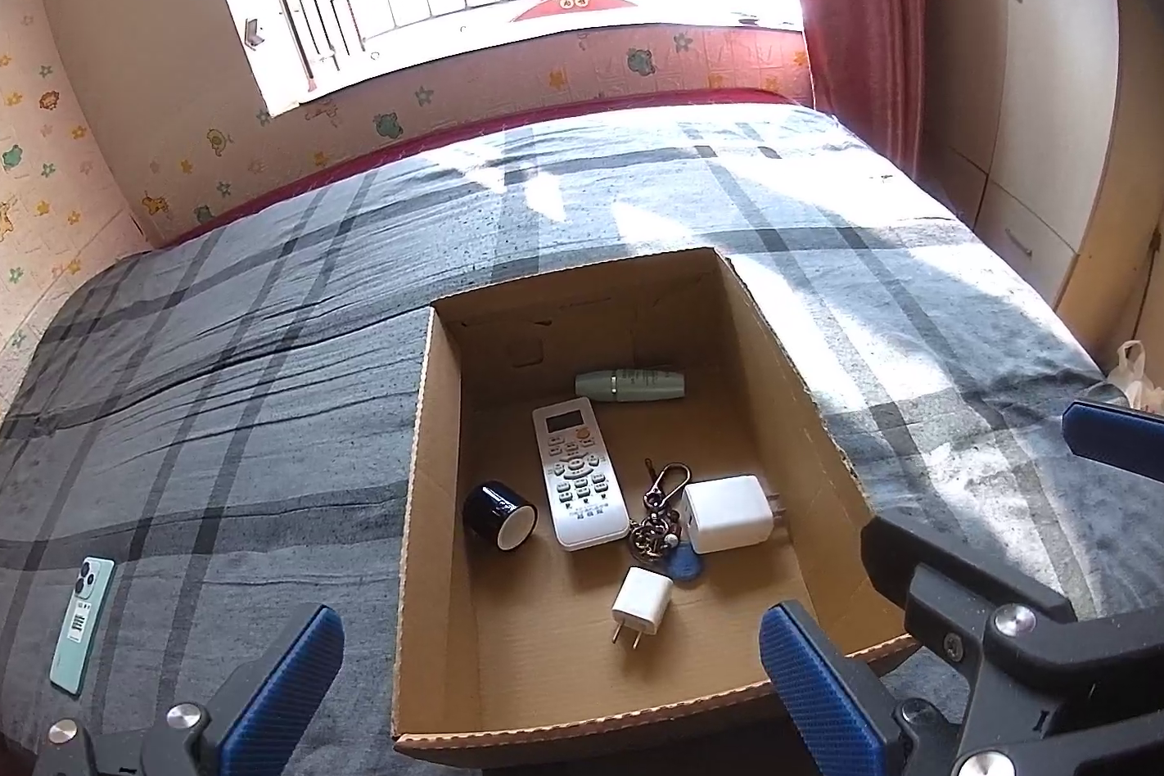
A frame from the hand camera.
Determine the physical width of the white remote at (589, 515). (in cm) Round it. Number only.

5

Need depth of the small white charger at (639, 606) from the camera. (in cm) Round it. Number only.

27

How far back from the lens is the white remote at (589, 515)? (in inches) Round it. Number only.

12

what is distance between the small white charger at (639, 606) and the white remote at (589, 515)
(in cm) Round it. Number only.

7

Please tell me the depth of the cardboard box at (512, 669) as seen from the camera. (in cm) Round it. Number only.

29

